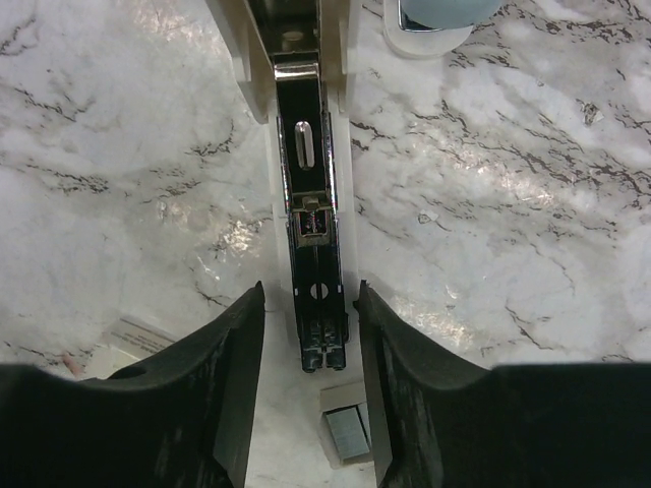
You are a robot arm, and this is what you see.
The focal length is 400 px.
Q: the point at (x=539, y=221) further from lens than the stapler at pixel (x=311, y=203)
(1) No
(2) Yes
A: (2) Yes
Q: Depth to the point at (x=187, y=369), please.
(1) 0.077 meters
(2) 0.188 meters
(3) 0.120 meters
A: (1) 0.077 meters
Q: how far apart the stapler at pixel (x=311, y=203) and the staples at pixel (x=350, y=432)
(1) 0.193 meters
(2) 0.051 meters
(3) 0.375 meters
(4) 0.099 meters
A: (4) 0.099 meters
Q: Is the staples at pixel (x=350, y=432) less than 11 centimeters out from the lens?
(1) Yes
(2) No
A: (2) No
